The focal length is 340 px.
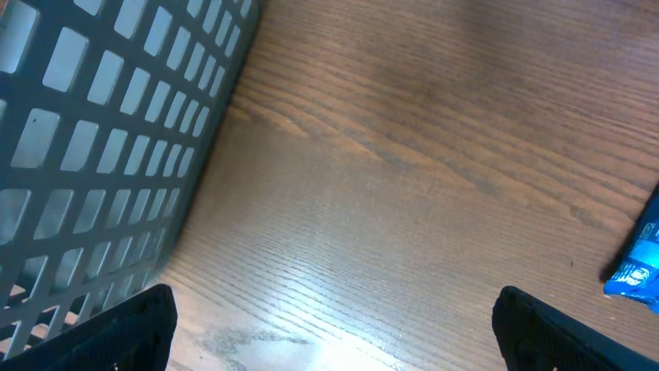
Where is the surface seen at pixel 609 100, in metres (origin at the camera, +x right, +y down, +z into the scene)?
(0.241, -0.075, 0.288)

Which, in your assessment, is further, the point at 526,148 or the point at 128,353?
the point at 526,148

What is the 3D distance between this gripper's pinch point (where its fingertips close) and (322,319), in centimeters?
23.7

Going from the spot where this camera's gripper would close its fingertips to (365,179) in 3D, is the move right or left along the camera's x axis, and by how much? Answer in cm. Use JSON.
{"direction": "right", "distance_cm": 3.2}

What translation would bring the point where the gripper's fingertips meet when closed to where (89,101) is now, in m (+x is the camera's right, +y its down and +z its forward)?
(-0.128, -0.079, 0.080)

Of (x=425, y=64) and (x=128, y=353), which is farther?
(x=425, y=64)

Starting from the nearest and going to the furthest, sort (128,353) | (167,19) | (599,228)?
(128,353), (167,19), (599,228)

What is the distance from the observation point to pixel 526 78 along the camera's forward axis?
298 millimetres

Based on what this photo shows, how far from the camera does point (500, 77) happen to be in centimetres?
30.1

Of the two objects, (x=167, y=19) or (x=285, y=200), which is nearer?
(x=167, y=19)

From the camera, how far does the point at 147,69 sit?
0.209 metres

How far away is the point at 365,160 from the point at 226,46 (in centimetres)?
16.0

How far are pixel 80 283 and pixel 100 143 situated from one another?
0.100m

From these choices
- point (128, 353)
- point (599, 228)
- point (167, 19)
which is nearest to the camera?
point (128, 353)

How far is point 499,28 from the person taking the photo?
0.303 m

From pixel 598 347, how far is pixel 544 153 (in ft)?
0.905

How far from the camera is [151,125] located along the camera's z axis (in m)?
0.237

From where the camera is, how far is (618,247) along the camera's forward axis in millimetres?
281

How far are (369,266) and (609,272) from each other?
20.3 cm

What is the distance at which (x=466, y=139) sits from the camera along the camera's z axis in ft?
0.992

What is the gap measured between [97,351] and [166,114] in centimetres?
21.4

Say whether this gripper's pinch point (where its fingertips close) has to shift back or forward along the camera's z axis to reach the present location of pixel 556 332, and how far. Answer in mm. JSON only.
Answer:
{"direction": "back", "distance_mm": 26}

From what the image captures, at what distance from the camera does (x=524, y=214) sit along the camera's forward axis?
0.961 ft

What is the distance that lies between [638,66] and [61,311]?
48.0 centimetres

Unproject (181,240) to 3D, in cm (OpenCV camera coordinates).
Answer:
(-15.2, 5.5, 33.7)

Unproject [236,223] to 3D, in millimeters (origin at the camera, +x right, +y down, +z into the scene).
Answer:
(-94, 36, 330)

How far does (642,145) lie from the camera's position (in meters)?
0.282
